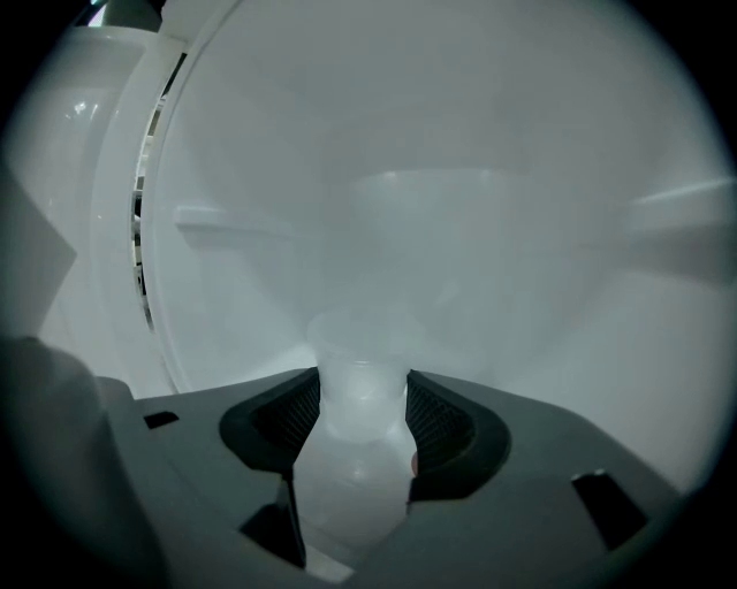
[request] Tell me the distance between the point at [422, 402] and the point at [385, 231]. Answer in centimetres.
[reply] The point at [422, 402] and the point at [385, 231] are 14.0 centimetres apart.
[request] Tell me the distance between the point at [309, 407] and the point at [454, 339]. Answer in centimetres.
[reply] The point at [309, 407] and the point at [454, 339] are 13.3 centimetres apart.
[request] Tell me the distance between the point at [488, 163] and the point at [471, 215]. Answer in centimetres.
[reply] The point at [488, 163] and the point at [471, 215] are 5.0 centimetres apart.
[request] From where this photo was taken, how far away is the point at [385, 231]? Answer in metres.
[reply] Along the camera's viewing axis, the point at [385, 231] is 0.159 metres out.
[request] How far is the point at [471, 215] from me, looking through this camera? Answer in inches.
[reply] The point at [471, 215] is at a depth of 4.9 inches.
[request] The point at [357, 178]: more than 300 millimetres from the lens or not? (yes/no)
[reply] No.
